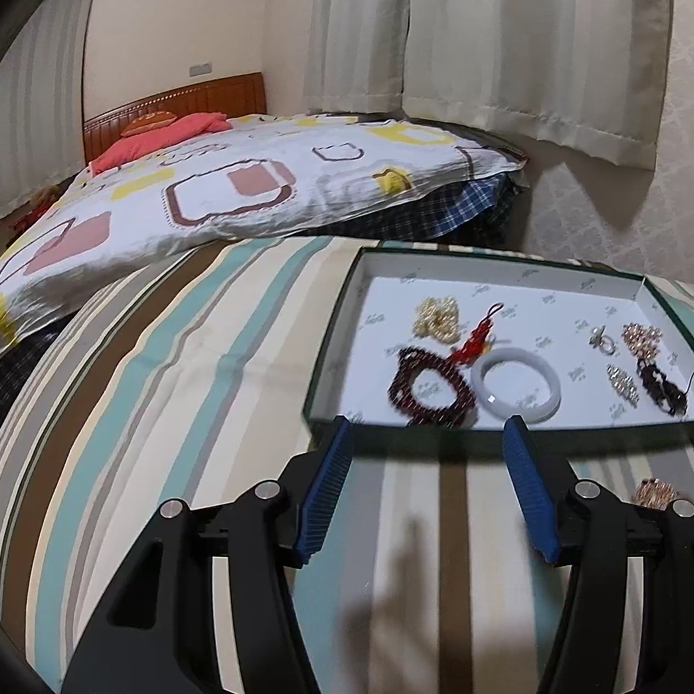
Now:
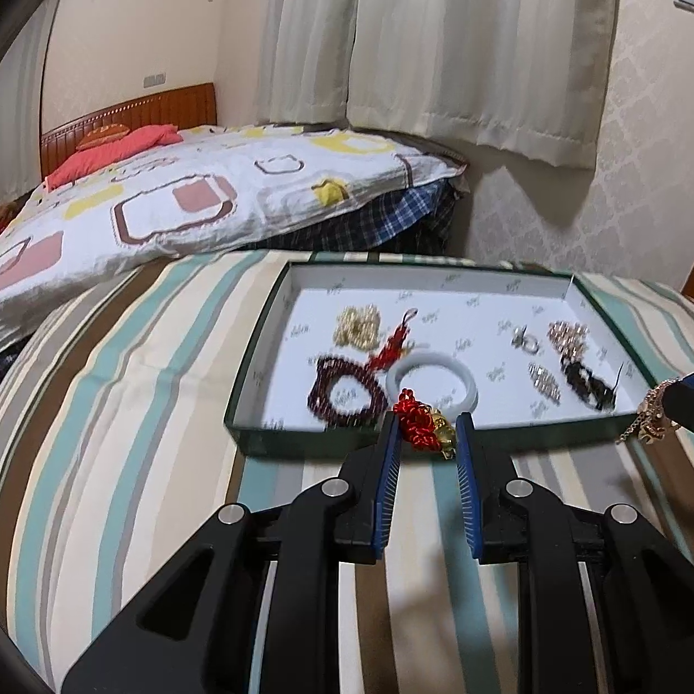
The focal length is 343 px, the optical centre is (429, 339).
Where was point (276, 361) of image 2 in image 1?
[351, 351]
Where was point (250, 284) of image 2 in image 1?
[317, 269]
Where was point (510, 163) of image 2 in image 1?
[570, 160]
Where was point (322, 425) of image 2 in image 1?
[405, 420]
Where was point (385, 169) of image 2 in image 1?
[446, 160]
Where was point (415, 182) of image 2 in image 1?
[476, 175]
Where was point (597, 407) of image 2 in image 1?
[670, 412]
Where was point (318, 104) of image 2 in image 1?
[372, 94]
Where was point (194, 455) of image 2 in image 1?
[260, 447]
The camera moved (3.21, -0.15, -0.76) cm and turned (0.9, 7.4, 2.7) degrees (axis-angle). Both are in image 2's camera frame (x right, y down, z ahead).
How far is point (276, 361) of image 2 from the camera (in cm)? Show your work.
Match in image 1: (351, 351)
Lens distortion: too large to triangulate
Estimated depth ≈ 26.3 cm
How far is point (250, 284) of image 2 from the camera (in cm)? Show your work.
Match in image 1: (317, 269)
Lens distortion: too large to triangulate
Estimated depth ≈ 34.7 cm
